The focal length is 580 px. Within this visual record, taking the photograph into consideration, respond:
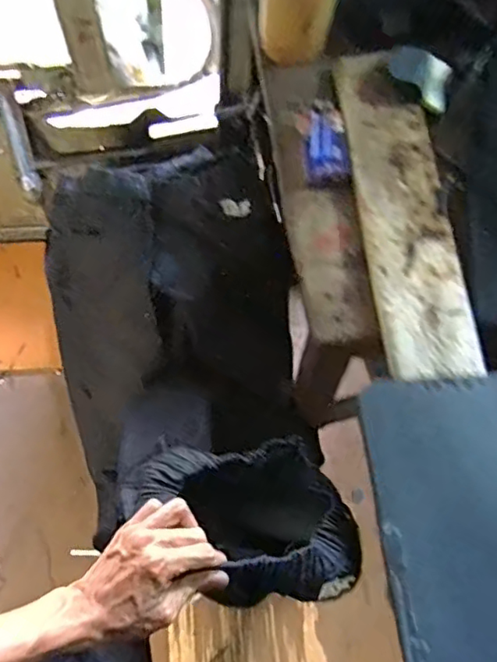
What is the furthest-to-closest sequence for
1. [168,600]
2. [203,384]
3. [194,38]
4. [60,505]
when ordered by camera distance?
[60,505]
[194,38]
[203,384]
[168,600]

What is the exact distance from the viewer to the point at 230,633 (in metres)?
1.28

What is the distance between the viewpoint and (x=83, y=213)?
3.279 feet

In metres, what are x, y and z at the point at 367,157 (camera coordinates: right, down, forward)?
(0.140, -0.206, 0.726)

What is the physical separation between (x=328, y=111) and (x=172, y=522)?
1.725 ft

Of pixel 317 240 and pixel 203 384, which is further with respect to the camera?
pixel 203 384

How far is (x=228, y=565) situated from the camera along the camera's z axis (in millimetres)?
494

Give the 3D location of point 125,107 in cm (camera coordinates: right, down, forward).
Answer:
(-26.4, -47.3, 126.1)

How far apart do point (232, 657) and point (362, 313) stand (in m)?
0.97

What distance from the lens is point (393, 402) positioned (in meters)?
0.61

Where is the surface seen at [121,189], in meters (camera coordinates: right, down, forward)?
(-0.206, -0.227, 0.946)

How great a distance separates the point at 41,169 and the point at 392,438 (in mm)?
1060

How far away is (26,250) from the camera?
1535mm

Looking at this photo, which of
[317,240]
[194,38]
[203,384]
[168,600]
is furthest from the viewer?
[194,38]

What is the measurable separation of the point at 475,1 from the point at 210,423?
0.66 metres

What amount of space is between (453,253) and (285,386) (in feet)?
1.23

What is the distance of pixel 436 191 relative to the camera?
715mm

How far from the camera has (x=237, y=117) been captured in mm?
1151

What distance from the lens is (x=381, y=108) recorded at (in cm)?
75.4

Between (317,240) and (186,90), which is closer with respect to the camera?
(317,240)

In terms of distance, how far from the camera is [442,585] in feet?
1.86

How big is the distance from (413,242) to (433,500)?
287mm

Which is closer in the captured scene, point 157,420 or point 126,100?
point 157,420
